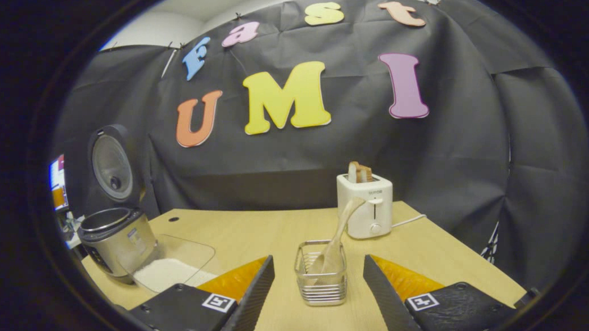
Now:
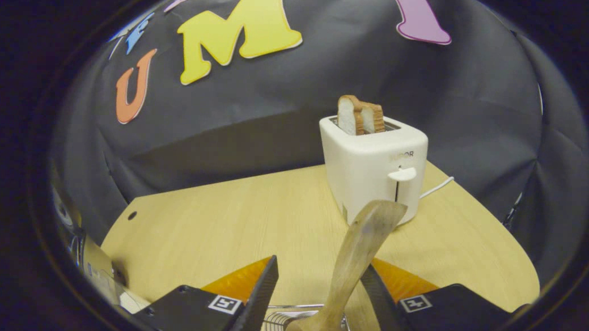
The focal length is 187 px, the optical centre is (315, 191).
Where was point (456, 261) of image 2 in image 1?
[415, 255]
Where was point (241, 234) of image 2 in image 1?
[277, 238]
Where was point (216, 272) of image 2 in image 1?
[257, 253]
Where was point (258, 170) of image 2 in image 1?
[290, 206]
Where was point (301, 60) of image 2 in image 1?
[329, 135]
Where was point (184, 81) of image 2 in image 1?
[248, 131]
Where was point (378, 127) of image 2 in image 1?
[368, 180]
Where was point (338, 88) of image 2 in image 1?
[350, 155]
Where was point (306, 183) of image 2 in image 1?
[323, 216]
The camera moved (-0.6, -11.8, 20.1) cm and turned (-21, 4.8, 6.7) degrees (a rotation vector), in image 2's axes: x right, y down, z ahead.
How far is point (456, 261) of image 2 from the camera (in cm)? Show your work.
Match in image 1: (415, 255)
Lens distortion: too large to triangulate
Estimated depth ≈ 19.6 cm
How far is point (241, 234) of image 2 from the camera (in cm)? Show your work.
Match in image 1: (277, 238)
Lens distortion: too large to triangulate
Estimated depth ≈ 32.0 cm
